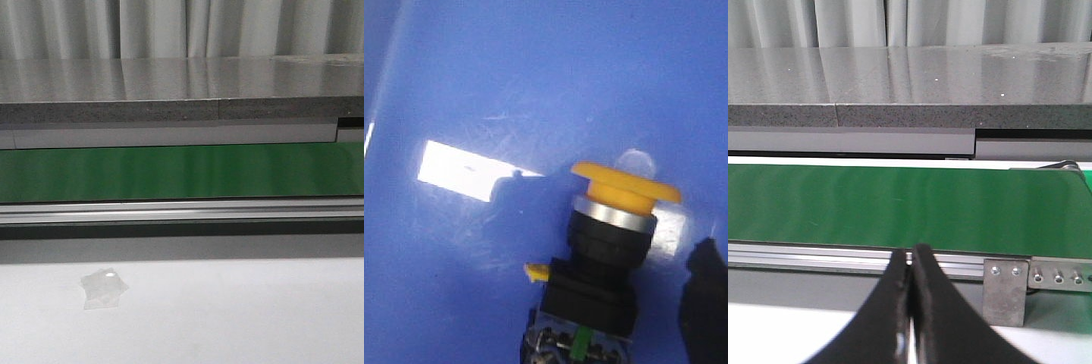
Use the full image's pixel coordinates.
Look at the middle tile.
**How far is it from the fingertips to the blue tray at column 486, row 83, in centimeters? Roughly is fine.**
Approx. 11 centimeters.

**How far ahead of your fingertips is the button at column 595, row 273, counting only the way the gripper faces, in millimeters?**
Approx. 52 millimeters.

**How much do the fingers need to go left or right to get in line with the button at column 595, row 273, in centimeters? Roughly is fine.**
3 centimeters right.

